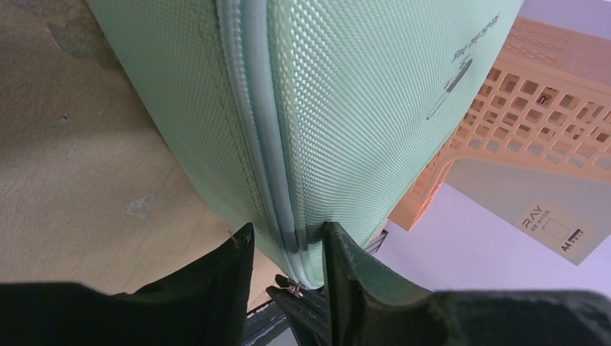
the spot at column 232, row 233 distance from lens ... 26.5 cm
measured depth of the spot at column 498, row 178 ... 48.3 cm
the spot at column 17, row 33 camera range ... 10.0 cm
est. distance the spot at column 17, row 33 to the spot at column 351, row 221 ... 15.4 cm
